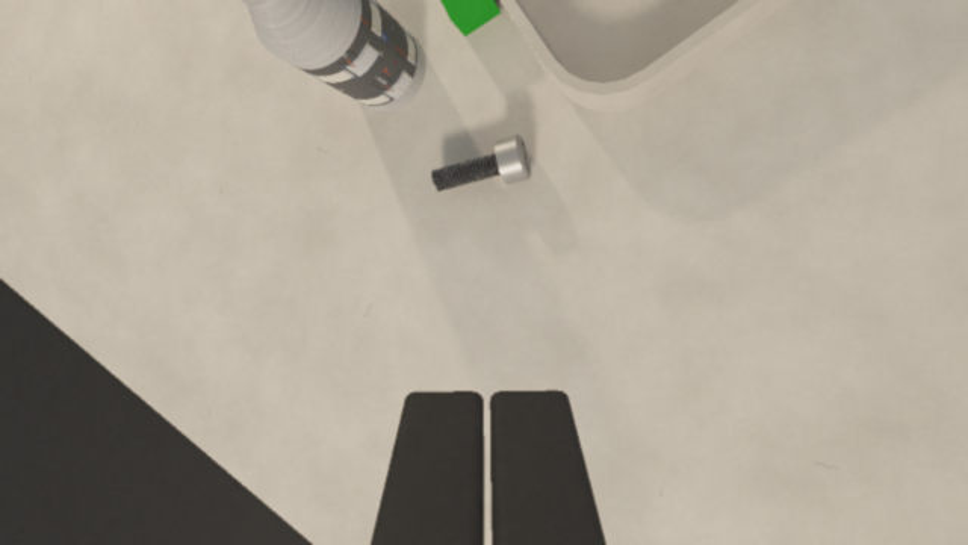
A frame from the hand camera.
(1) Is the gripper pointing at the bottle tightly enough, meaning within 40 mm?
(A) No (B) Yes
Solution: A
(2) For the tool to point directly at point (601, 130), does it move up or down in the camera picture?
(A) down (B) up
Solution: B
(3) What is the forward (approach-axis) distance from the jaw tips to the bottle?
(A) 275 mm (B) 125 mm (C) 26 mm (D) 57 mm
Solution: A
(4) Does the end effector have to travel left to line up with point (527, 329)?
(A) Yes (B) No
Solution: B
